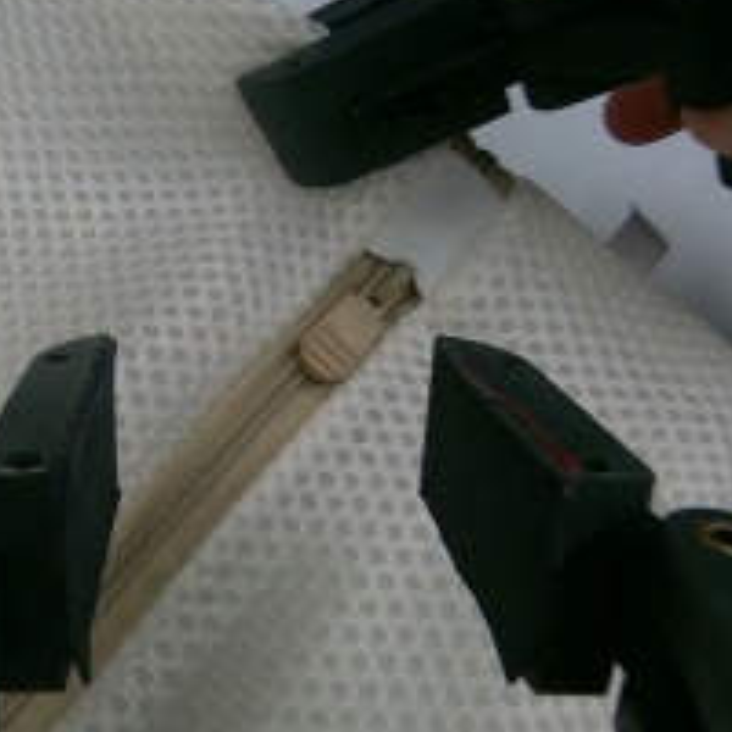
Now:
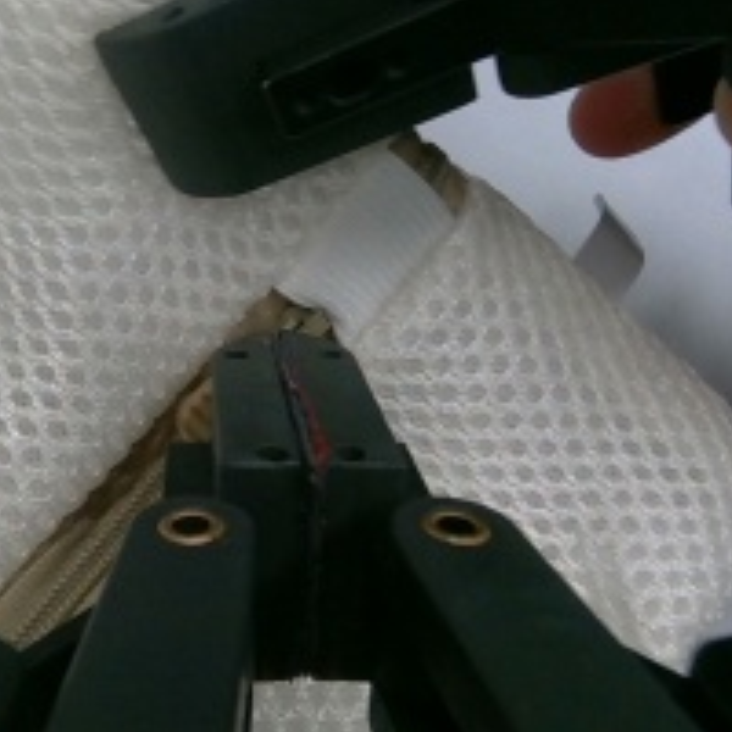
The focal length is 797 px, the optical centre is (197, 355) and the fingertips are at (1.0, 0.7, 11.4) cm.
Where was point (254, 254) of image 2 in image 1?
[351, 220]
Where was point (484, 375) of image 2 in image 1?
[535, 313]
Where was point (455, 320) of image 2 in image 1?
[509, 272]
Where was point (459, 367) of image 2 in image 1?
[514, 306]
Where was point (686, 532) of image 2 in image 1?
[706, 443]
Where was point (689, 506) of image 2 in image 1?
[708, 424]
